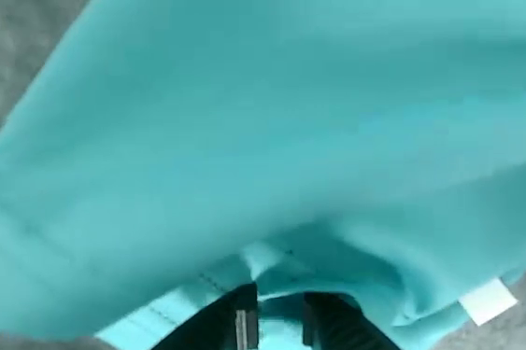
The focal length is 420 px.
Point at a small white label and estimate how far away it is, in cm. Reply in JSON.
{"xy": [490, 301], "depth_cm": 13.5}
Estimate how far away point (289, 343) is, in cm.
13.5
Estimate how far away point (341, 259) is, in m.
0.127
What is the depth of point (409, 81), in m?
0.113
